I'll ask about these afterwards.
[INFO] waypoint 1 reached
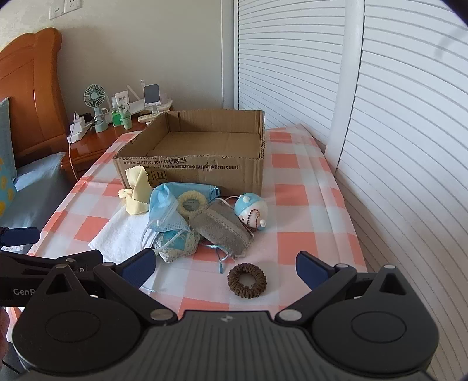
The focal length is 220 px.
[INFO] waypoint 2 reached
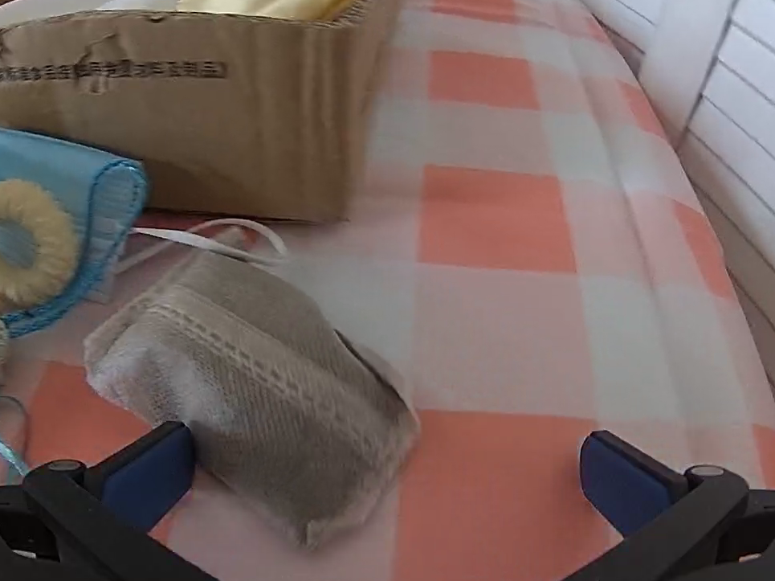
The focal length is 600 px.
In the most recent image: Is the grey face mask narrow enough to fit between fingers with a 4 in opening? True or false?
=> True.
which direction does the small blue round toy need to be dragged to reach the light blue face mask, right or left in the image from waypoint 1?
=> Left.
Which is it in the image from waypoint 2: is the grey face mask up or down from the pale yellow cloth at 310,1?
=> Down.
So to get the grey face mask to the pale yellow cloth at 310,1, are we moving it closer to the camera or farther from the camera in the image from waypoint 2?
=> Farther.
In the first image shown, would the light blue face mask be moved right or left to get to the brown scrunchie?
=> Right.
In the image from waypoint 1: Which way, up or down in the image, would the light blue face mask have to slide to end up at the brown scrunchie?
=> Down.
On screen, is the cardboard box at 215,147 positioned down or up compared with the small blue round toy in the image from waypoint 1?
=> Up.
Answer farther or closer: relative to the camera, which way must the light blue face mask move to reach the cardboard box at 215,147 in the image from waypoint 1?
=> Farther.
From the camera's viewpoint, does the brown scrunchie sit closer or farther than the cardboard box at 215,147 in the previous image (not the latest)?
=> Closer.
